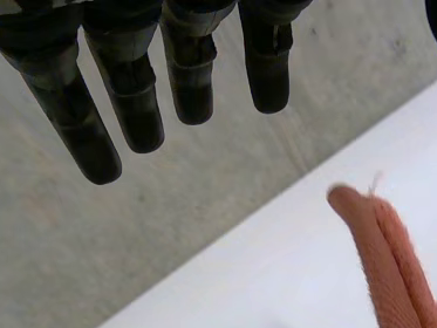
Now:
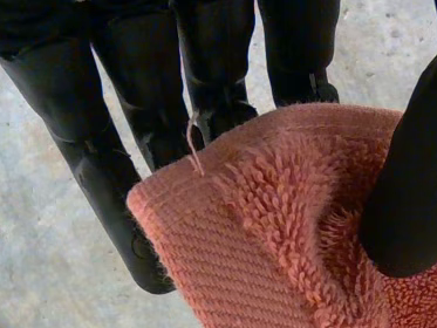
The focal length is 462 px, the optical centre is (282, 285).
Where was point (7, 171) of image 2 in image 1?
out of view
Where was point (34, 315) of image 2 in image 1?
out of view
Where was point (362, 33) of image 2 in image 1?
out of view
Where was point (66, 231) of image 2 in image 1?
out of view
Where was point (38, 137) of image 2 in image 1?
out of view
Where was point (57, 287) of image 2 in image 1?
out of view
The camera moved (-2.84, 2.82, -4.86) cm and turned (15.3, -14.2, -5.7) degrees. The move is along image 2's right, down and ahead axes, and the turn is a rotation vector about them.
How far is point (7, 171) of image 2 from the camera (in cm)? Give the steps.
In image 1: out of view, so can't triangulate
Depth ≈ 56.7 cm
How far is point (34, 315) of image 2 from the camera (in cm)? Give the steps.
In image 1: out of view, so can't triangulate
Depth ≈ 58.6 cm
